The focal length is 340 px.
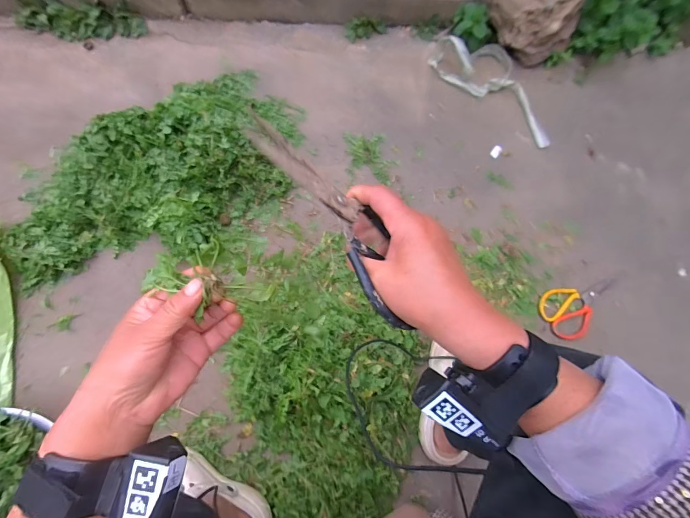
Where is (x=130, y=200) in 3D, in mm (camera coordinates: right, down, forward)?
(-470, -128, 741)

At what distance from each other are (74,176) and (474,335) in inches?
33.51

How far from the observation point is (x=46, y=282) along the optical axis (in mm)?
741

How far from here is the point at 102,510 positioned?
22.6 centimetres

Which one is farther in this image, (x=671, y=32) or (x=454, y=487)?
(x=671, y=32)

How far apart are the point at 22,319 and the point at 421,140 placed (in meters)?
0.994

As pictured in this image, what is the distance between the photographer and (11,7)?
952mm

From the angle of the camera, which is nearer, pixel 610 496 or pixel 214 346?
pixel 610 496

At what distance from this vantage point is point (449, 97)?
873mm

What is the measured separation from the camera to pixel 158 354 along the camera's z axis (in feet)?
0.801

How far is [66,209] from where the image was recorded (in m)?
0.738

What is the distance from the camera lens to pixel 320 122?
2.821 feet

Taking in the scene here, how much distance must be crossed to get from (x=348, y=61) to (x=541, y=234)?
25.85 inches

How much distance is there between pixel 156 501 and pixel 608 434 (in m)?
0.286

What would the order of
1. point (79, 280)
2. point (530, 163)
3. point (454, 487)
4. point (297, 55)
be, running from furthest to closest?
1. point (297, 55)
2. point (530, 163)
3. point (79, 280)
4. point (454, 487)

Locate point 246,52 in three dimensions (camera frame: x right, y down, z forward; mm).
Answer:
(-273, -575, 939)

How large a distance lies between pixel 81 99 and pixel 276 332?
2.844 ft

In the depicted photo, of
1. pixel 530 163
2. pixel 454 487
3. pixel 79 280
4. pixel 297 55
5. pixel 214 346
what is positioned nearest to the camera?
pixel 214 346

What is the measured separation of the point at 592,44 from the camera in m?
0.835

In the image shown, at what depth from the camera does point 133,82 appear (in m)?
0.962

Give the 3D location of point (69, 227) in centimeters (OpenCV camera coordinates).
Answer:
(-61.2, -7.0, 74.9)

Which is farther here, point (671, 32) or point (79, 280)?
point (671, 32)

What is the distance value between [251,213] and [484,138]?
60.4 centimetres
